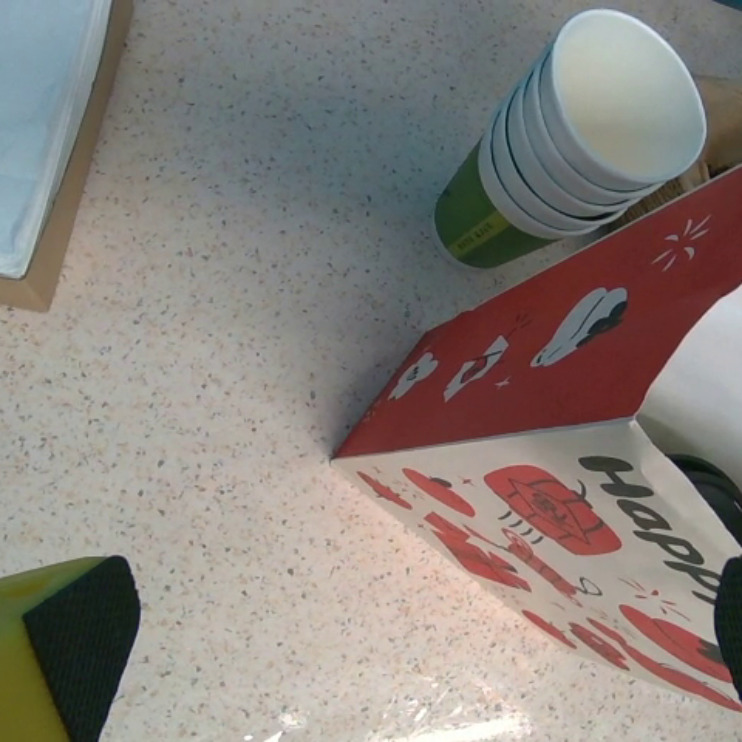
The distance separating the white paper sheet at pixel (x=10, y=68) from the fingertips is 13.0 in.
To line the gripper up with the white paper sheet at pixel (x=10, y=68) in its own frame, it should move 8.0 in left and 2.8 in up.
